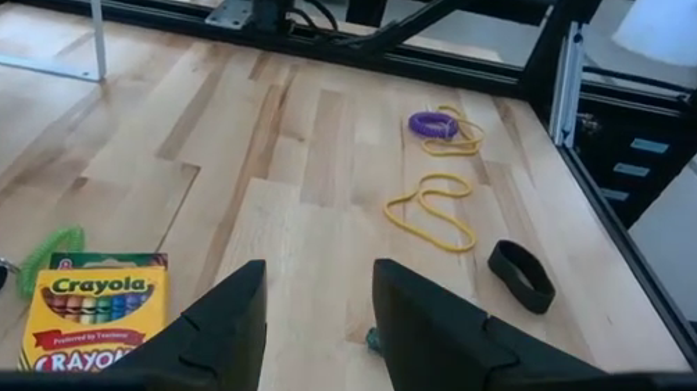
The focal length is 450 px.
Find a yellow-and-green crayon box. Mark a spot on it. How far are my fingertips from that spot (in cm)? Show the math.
Where the fingertips would meet: pixel (324, 276), depth ≈ 11.0 cm
Yellow-and-green crayon box: pixel (99, 308), depth ≈ 24.8 cm
Forward = object depth - fingertip depth = 24.8 - 11.0 = 13.8 cm
Right of the fingertips ≈ -11.2 cm
Down from the fingertips ≈ 4.2 cm
Distance = √(forward² + right² + down²) = √(13.8² + (-11.2)² + 4.2²) = 18.3 cm
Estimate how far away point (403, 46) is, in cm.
62.0
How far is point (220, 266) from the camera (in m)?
0.30
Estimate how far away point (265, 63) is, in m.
0.57
